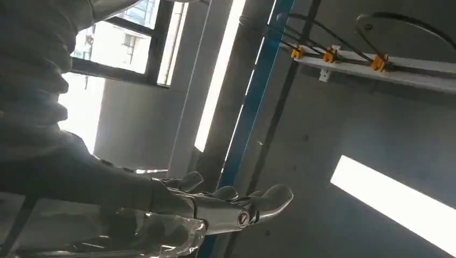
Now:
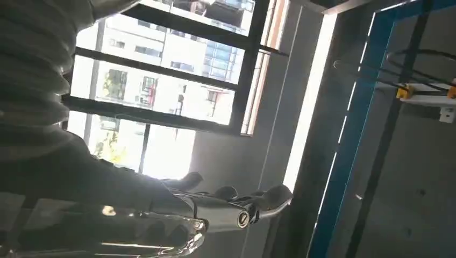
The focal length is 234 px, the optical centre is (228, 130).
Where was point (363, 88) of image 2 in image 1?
[269, 46]
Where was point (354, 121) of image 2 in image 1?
[258, 78]
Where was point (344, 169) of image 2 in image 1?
[249, 119]
